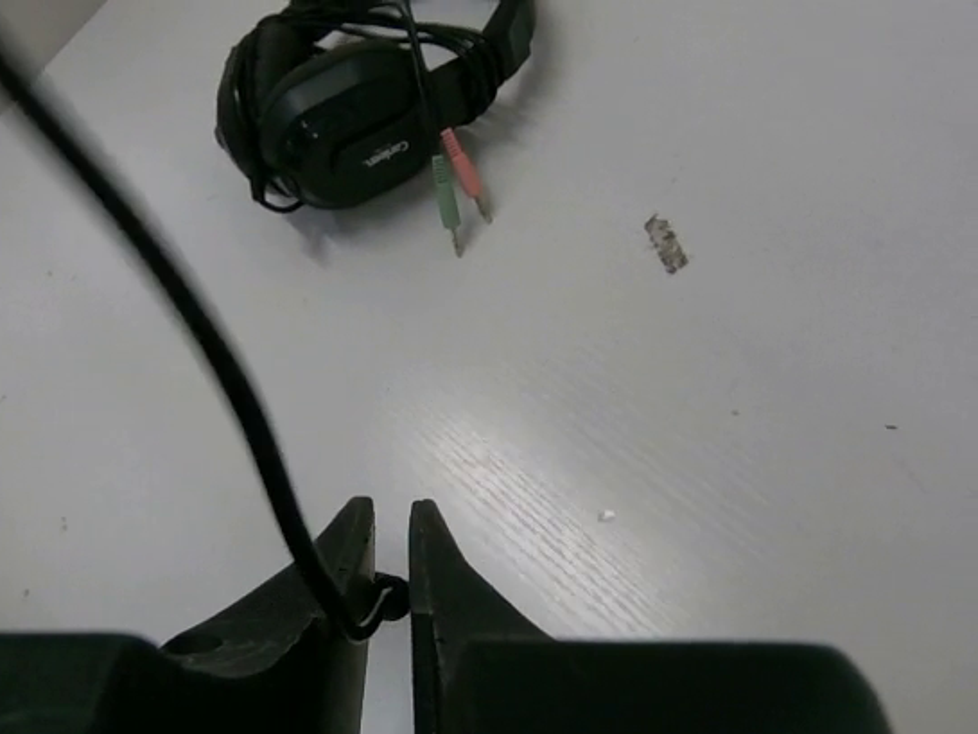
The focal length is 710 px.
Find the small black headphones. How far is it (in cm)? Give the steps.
Position in the image: (325, 130)
Opposite edges: (218, 105), (490, 105)
Span in the image = 490 - 218 = 272 px
Physical span: about 13.5 cm
Distance from the camera = focal length * physical span / span in the image = 710 * 13.5 / 272 = 35.2 cm
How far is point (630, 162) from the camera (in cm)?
32.4
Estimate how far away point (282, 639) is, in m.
0.075
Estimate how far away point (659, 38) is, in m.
0.344
